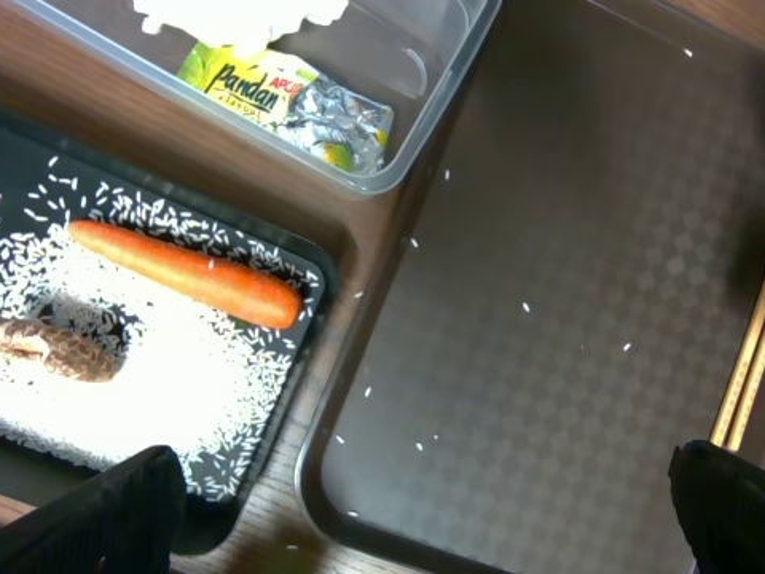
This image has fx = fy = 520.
fingertip-to-carrot lateral offset (millimeters) ... 120 to the left
the carrot camera distance (millimeters) ... 297
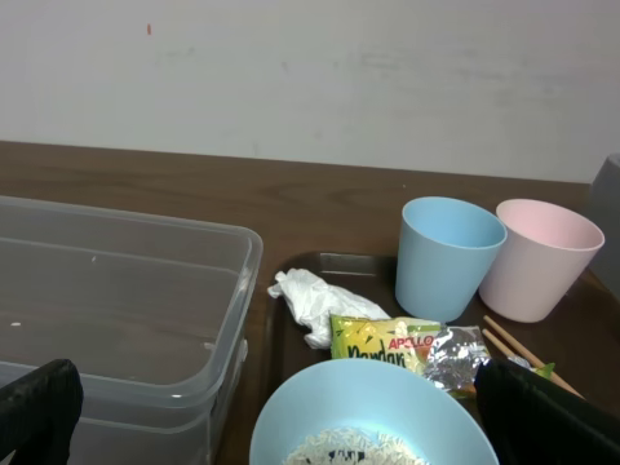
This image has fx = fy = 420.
fingertip-to-wooden chopstick at pixel 506,336 lateral offset (millimeters) ... 176 to the right
the white napkin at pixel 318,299 camera distance (millimeters) ... 318
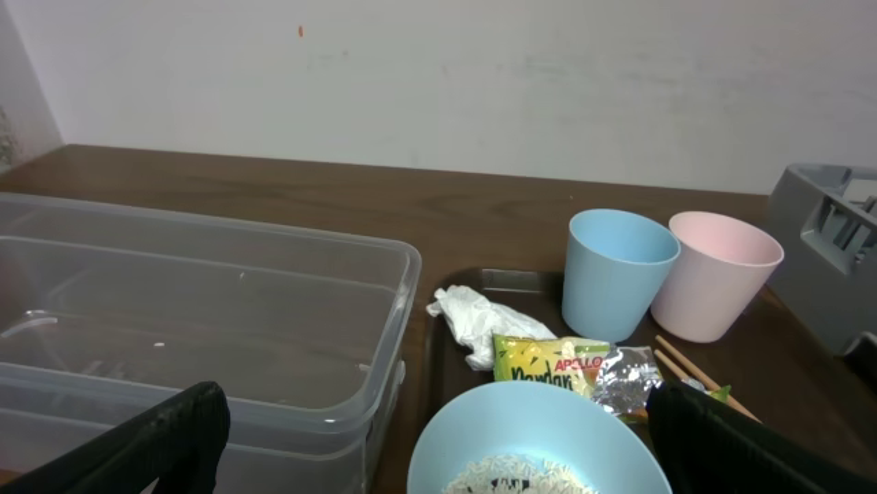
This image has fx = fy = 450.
fingertip-to-white napkin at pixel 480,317 lateral offset (millimeters) ... 28 to the right
the white napkin camera distance (millimeters) ... 317
